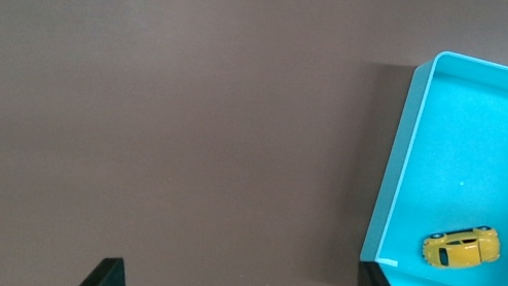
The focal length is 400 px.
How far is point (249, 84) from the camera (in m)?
0.581
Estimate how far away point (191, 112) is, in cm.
58.8
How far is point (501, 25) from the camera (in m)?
0.557
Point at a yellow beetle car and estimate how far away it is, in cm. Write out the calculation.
Location: (470, 247)
Opposite edges: (424, 254), (499, 243)
Size in pixels = √((499 − 424)² + (254 − 243)²) = 76 px
True size ≈ 10.5 cm
Distance = focal length × true size / size in pixels = 400 × 10.5 / 76 = 55.3 cm
